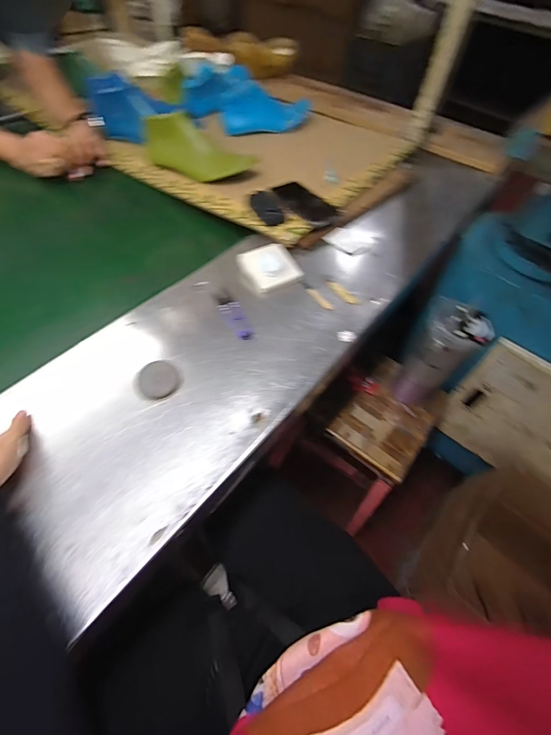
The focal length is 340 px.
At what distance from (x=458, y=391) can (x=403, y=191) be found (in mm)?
509

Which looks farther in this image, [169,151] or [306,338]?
[169,151]

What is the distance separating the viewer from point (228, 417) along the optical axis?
433 mm

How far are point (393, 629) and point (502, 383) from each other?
2.213ft

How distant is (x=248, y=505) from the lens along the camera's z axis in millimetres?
512

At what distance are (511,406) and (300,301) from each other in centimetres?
58.3

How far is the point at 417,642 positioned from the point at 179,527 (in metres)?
0.237

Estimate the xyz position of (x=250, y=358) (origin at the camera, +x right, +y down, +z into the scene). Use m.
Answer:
(-0.037, -0.013, 0.489)

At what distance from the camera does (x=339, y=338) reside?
1.697 ft

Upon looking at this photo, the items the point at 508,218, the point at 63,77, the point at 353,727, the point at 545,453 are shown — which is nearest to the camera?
the point at 353,727

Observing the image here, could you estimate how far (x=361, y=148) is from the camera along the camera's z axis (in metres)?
0.845

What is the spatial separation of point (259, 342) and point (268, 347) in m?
0.016

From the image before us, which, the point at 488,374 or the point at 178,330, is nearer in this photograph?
the point at 178,330

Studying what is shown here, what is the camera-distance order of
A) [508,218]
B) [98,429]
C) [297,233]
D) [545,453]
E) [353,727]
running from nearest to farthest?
[353,727] → [98,429] → [297,233] → [508,218] → [545,453]

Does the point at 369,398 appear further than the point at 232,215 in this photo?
Yes

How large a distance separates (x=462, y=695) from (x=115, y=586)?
29.3cm

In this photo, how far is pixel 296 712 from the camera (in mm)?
237

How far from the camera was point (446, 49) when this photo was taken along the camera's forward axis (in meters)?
0.712

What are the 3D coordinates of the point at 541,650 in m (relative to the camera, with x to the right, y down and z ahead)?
(0.167, 0.178, 0.212)

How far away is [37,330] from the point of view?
57.0cm

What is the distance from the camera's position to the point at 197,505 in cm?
37.2

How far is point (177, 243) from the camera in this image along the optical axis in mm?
672

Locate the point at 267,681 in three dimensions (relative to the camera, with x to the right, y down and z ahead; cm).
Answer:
(-0.7, 29.6, 31.8)
